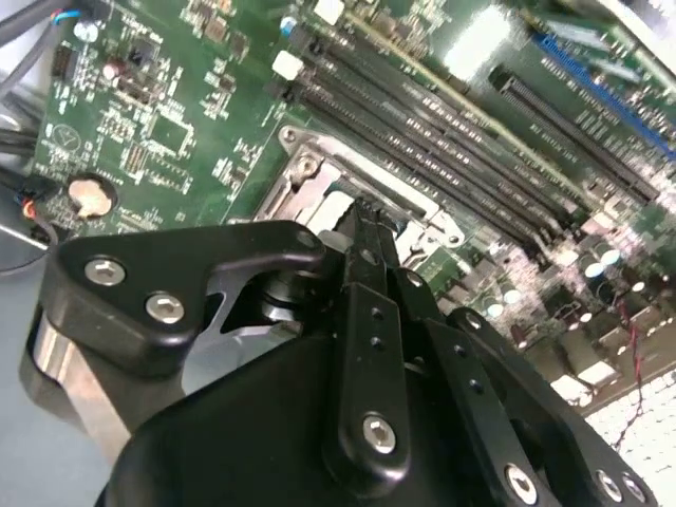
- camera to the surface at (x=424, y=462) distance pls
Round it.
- 3 inches.
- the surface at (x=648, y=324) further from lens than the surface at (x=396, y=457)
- Yes.
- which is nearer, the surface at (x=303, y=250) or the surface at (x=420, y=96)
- The surface at (x=303, y=250).
